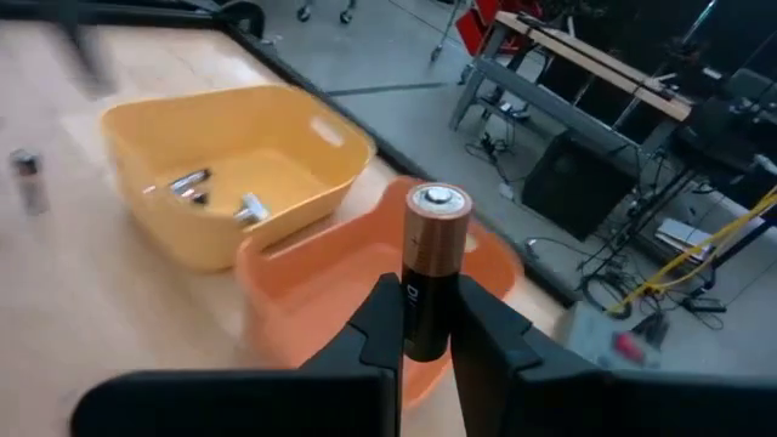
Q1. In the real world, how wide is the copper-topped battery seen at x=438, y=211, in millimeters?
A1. Looks like 13 mm.

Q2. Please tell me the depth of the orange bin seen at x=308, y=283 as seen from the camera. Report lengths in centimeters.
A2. Somewhere near 33.1 cm.

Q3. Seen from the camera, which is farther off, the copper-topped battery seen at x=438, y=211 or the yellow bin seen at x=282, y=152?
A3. The yellow bin, it's more distant.

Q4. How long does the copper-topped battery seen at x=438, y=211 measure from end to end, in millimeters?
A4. Probably 20 mm.

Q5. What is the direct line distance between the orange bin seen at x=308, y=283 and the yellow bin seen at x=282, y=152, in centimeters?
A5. Around 18.1 cm, point to point.

